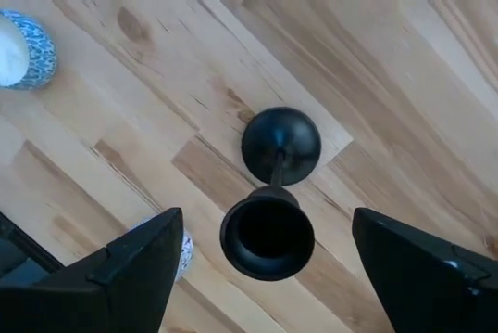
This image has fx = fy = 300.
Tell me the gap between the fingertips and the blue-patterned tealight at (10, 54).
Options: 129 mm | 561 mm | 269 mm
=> 269 mm
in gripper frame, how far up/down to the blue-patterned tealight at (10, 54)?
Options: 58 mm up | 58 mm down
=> 58 mm up
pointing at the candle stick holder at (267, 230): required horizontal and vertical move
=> 2 mm to the left / 4 mm down
